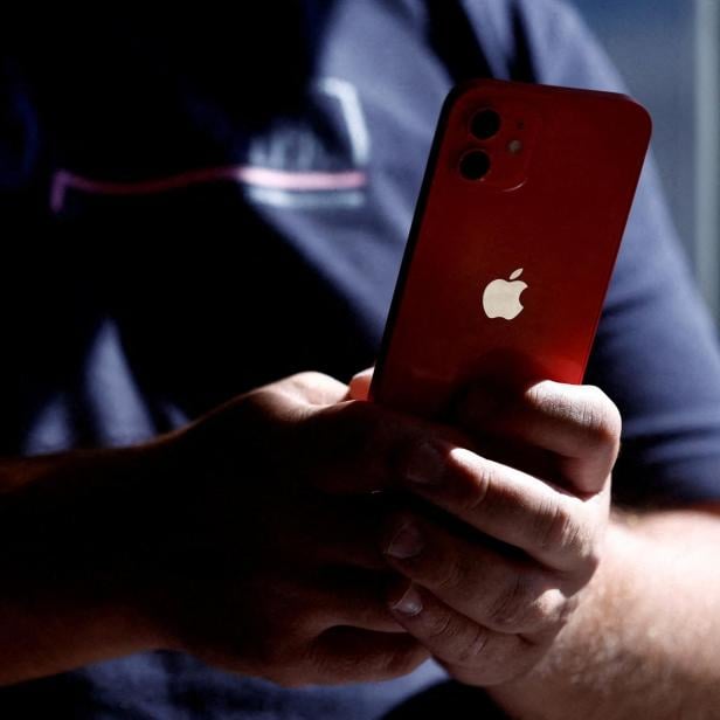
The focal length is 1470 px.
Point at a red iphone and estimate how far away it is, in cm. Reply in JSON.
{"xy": [511, 241], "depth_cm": 52.3}
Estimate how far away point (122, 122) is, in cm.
68.5
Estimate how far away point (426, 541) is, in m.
0.508
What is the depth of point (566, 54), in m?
0.739
